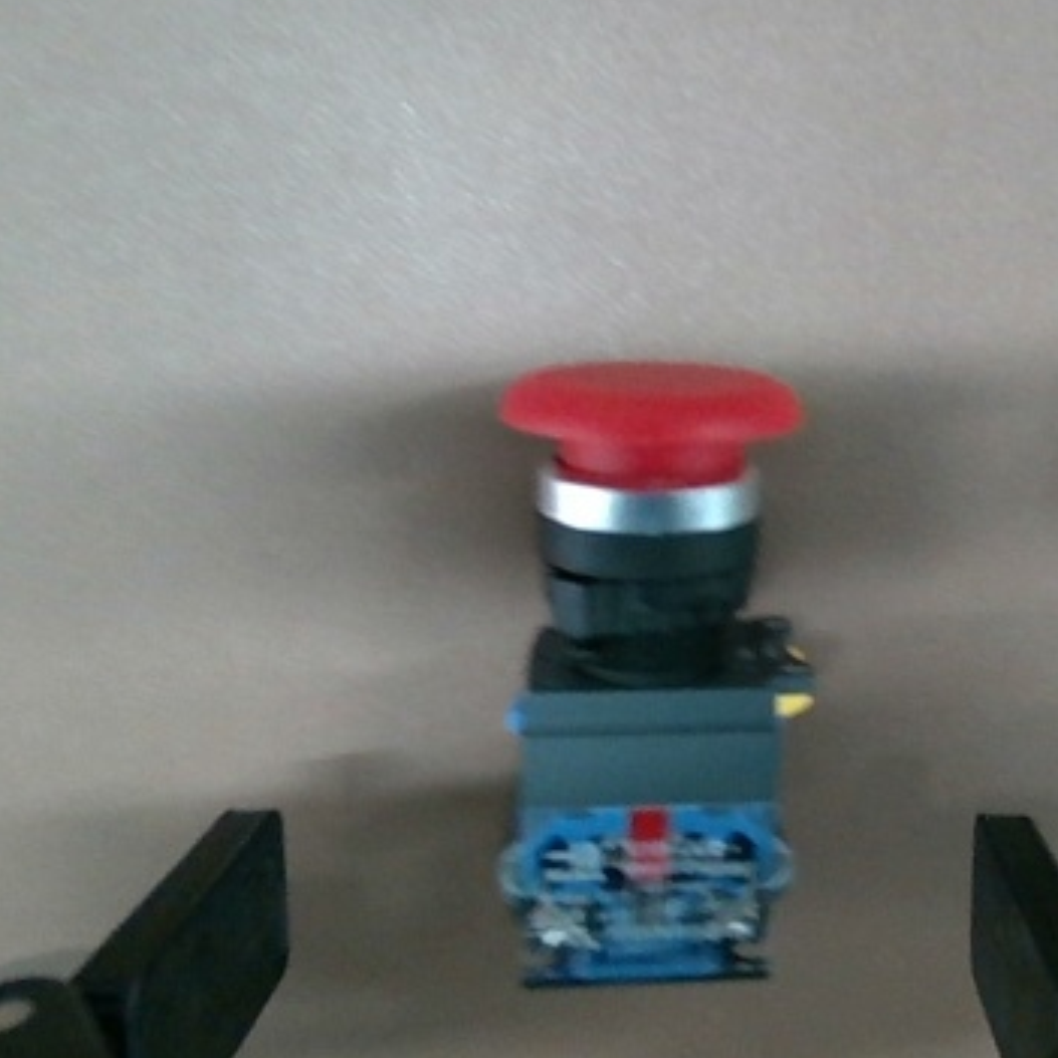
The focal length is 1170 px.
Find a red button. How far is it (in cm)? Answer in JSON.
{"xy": [631, 423], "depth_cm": 14.0}
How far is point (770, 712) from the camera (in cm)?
14.5
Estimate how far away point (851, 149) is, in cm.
17.0
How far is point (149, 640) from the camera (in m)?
0.165
